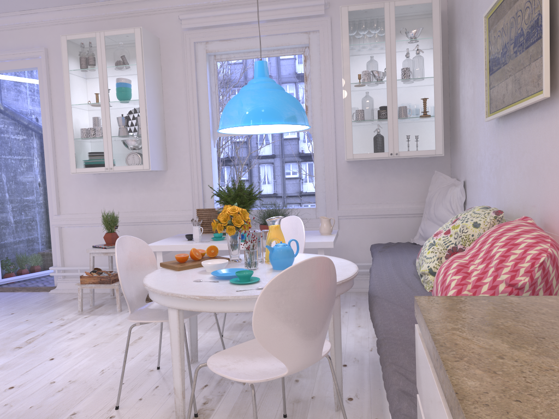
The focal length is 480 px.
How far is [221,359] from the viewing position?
184 centimetres

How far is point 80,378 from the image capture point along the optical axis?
2.84 meters

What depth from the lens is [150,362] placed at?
303cm

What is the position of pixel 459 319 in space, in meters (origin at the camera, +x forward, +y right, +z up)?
(0.91, 0.34, -0.21)

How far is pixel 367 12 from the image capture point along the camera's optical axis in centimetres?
407

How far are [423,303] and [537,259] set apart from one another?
971 millimetres

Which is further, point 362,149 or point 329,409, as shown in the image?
point 362,149

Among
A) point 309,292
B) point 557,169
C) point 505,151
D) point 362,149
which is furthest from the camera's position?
point 362,149

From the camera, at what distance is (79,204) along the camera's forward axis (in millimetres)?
5083

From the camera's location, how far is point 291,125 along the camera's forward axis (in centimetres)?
313

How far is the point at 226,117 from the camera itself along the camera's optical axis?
9.09 ft

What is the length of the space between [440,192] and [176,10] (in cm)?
306

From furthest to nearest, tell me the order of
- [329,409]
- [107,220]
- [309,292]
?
[107,220], [329,409], [309,292]

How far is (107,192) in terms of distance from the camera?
5019 millimetres

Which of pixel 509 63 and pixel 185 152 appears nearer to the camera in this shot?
pixel 509 63

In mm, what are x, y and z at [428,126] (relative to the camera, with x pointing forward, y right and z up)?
(4061, 1248, 694)

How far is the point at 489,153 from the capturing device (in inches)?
121

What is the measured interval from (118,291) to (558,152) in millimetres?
3539

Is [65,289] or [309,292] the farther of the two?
[65,289]

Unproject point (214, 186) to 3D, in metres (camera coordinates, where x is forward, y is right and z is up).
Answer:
(4.89, -0.66, 0.23)

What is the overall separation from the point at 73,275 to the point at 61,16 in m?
2.69

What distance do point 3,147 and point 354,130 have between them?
413cm

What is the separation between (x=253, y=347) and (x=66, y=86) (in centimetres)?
366
